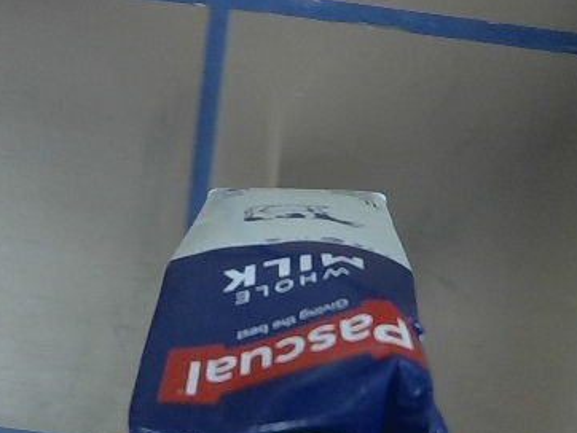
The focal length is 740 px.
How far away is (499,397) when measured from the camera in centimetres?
39.1

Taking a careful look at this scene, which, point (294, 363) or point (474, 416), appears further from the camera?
point (474, 416)

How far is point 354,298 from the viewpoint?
165 mm

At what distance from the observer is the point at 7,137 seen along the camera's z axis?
361mm

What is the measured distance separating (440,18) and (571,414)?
0.215 meters

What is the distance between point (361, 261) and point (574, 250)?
0.766 ft

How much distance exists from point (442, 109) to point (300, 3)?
8.5 centimetres

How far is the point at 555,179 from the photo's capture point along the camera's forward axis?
0.374m

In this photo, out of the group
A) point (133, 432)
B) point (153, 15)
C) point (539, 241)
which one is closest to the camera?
point (133, 432)

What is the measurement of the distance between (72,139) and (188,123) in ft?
0.190

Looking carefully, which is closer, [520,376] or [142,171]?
[142,171]

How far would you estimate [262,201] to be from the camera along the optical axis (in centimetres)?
23.2

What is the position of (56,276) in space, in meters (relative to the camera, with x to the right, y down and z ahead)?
(-0.119, 0.031, 0.373)

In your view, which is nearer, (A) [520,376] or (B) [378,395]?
(B) [378,395]

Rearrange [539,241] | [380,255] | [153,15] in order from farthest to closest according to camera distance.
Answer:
[539,241] → [153,15] → [380,255]

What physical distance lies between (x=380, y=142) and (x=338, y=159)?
0.022m

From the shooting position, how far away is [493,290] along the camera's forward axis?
38.2 cm

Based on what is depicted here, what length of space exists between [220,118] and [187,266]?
18.0cm

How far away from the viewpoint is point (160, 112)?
0.362 metres

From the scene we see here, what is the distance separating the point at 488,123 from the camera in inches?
14.51

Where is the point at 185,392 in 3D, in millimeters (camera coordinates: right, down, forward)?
(-21, 36, 148)

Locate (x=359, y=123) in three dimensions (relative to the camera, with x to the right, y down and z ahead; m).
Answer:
(0.034, -0.045, 0.366)

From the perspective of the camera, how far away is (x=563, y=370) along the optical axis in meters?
0.390
